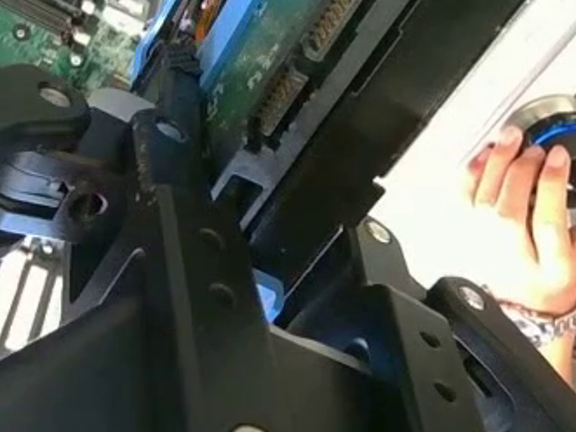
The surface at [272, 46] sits 122 millimeters from the camera.
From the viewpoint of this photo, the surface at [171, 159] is 111 millimeters away.
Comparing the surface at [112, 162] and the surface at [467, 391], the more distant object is the surface at [112, 162].
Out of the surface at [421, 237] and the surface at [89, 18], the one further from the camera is the surface at [421, 237].
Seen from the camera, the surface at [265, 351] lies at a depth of 78 millimeters.
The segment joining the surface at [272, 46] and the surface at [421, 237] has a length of 454 millimeters.
